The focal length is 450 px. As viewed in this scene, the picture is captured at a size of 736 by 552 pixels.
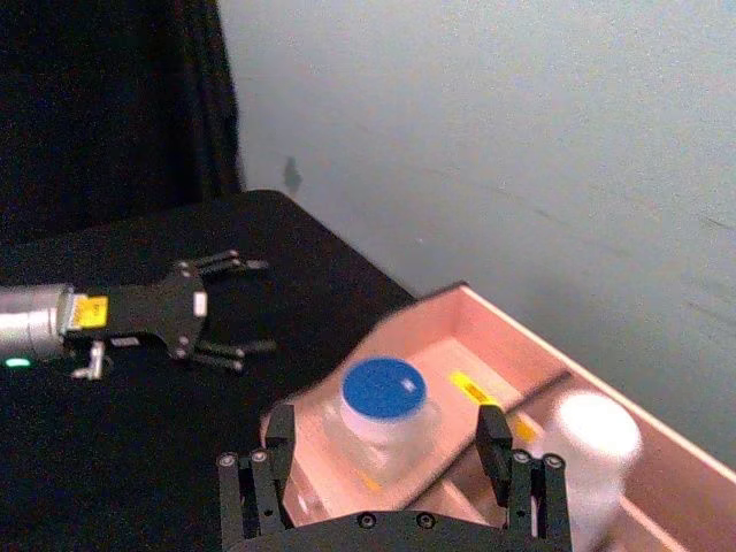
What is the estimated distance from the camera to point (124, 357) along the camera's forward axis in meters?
0.48

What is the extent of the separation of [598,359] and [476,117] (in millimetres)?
244

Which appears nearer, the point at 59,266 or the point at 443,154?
the point at 443,154

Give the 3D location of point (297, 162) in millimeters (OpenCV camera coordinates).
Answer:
(-114, -192, 764)

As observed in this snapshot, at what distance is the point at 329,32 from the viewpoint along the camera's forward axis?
56.9cm

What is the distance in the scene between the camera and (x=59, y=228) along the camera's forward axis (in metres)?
0.83

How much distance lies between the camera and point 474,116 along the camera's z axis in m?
0.42

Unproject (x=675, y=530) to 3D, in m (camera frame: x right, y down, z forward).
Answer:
(0.188, 0.154, 0.271)

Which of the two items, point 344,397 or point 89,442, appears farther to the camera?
point 89,442

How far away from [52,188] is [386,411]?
81.5 centimetres

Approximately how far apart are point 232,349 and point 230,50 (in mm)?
709

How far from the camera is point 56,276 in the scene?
0.61m

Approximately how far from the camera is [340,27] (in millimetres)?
545

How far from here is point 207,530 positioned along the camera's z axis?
1.110 ft

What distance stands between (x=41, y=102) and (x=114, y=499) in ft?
2.23

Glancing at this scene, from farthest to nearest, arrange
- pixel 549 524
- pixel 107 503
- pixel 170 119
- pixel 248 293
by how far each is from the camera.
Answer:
pixel 170 119 > pixel 248 293 > pixel 107 503 > pixel 549 524

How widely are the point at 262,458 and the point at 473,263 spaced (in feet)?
1.28

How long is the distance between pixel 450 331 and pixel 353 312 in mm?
190

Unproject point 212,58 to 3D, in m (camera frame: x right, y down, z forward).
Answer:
(-0.288, -0.413, 0.849)

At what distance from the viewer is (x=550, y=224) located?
393mm

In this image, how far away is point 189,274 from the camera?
14.40 inches

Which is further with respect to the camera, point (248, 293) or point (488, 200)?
point (248, 293)

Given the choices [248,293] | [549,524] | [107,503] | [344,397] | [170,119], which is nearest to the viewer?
[549,524]
